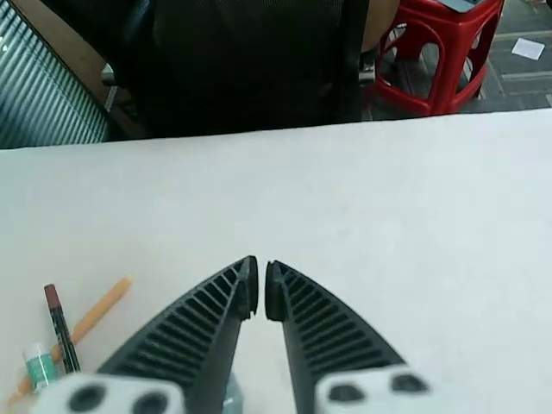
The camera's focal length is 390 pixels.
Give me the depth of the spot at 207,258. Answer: 15.4 inches
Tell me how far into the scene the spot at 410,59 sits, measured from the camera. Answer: 55.7 inches
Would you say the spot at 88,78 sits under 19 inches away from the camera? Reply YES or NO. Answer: NO
